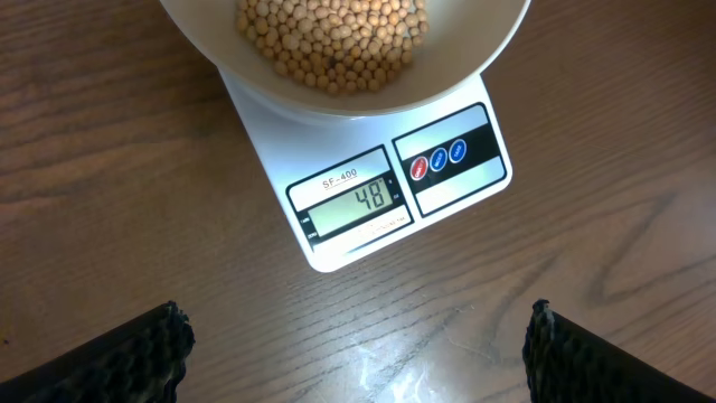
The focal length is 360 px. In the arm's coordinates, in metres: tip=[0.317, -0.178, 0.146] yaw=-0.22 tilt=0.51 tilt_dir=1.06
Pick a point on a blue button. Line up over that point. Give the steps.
Blue button: at (459, 149)
Where the gripper would land: (324, 260)
Error right in the image ~ 0.087 m
Error up in the image ~ 0.074 m
Image right, in the arm's axes = (cos(yaw), sin(yaw)) = (cos(-0.22), sin(-0.22)) = (0.976, -0.218)
Image up, in the arm's axes = (-sin(yaw), cos(yaw)) = (0.218, 0.976)
Move = error right * image right + error up * image up = 0.087 * (0.976, -0.218) + 0.074 * (0.218, 0.976) = (0.101, 0.053) m
Goal = tip + move = (0.317, -0.178) + (0.101, 0.053) = (0.418, -0.125) m
Length of the move = sqrt(0.101**2 + 0.053**2) = 0.114 m
Lined up before the move (within 0.02 m)? 0.114 >= 0.02, so no
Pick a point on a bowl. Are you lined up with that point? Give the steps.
Bowl: at (473, 24)
Where the gripper would land: (324, 260)
Error right in the image ~ 0.070 m
Error up in the image ~ 0.127 m
Image right, in the arm's axes = (cos(yaw), sin(yaw)) = (cos(-0.22), sin(-0.22)) = (0.976, -0.218)
Image up, in the arm's axes = (-sin(yaw), cos(yaw)) = (0.218, 0.976)
Move = error right * image right + error up * image up = 0.070 * (0.976, -0.218) + 0.127 * (0.218, 0.976) = (0.096, 0.109) m
Goal = tip + move = (0.317, -0.178) + (0.096, 0.109) = (0.413, -0.069) m
Length of the move = sqrt(0.096**2 + 0.109**2) = 0.145 m
Lined up (within 0.02 m)? 0.145 >= 0.02, so no
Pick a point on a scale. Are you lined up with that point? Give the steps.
Scale: at (374, 175)
Where the gripper would land: (324, 260)
Error right in the image ~ 0.031 m
Error up in the image ~ 0.055 m
Image right, in the arm's axes = (cos(yaw), sin(yaw)) = (cos(-0.22), sin(-0.22)) = (0.976, -0.218)
Image up, in the arm's axes = (-sin(yaw), cos(yaw)) = (0.218, 0.976)
Move = error right * image right + error up * image up = 0.031 * (0.976, -0.218) + 0.055 * (0.218, 0.976) = (0.042, 0.047) m
Goal = tip + move = (0.317, -0.178) + (0.042, 0.047) = (0.359, -0.131) m
Length of the move = sqrt(0.042**2 + 0.047**2) = 0.063 m
Lined up (within 0.02 m)? 0.063 >= 0.02, so no
